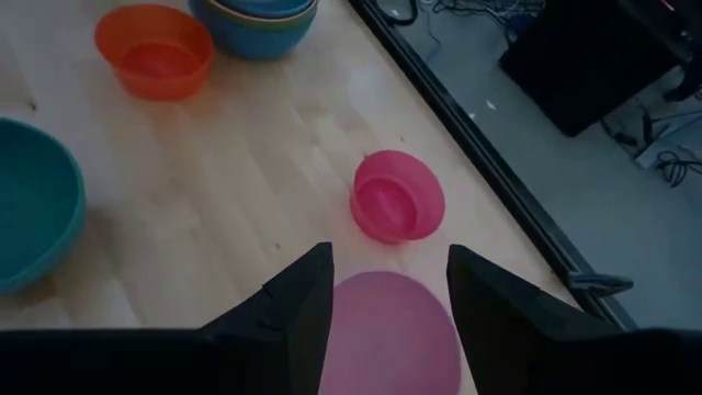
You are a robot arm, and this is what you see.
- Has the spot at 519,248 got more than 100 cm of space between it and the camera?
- no
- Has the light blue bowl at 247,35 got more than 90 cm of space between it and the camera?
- no
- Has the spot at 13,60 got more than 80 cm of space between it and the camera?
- no
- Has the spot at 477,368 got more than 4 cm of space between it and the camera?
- yes
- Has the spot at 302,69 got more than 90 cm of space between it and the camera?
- no
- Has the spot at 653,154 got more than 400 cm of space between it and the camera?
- no
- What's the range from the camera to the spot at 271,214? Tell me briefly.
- About 41 cm from the camera.
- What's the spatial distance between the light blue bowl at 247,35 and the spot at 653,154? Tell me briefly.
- That's roughly 269 cm.
